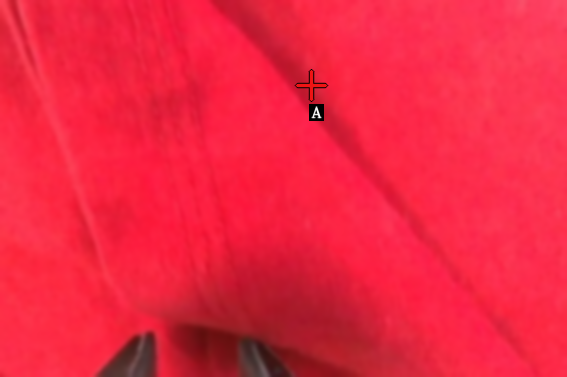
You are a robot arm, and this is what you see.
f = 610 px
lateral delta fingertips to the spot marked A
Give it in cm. Right: 2.6 cm.
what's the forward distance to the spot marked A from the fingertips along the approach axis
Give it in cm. 3.5 cm.
